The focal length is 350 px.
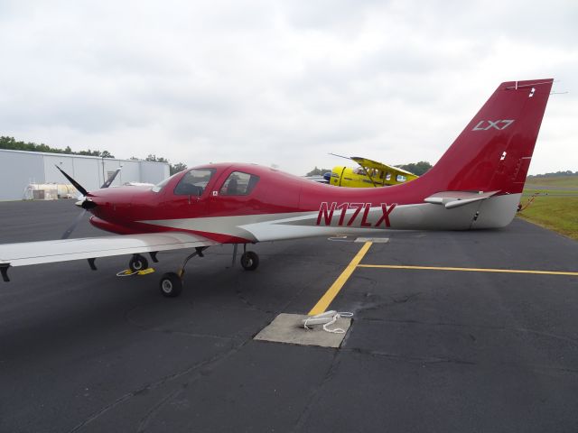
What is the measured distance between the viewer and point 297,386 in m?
3.56

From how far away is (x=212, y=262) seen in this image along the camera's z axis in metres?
9.48

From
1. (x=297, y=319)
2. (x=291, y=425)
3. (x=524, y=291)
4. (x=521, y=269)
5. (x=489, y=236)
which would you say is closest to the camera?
(x=291, y=425)

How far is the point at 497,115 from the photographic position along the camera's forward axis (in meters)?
5.60

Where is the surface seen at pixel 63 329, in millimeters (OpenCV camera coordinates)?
(-3356, 1688, 5188)

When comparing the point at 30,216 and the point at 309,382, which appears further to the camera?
the point at 30,216

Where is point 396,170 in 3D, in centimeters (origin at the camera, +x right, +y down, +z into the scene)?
(635, -276, 2066)

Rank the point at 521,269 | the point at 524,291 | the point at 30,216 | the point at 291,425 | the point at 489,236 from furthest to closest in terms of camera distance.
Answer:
the point at 30,216
the point at 489,236
the point at 521,269
the point at 524,291
the point at 291,425

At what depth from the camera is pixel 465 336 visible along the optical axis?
15.5 feet

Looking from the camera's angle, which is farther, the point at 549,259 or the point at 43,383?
the point at 549,259

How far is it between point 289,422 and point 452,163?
4806 mm

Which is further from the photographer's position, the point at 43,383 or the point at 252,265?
the point at 252,265

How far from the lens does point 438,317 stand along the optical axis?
5.41 meters

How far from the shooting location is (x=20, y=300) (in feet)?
21.2

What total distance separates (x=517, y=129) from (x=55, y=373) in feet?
23.7

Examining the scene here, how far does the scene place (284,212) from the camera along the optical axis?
21.7 feet

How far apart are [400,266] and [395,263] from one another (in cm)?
31

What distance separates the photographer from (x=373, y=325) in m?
5.08

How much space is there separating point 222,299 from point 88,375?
9.00ft

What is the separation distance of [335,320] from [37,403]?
3613 mm

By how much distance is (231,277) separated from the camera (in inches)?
311

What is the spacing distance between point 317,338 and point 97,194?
6.52 meters

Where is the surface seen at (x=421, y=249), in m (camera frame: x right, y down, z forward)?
(4.24, 1.06, 11.16)
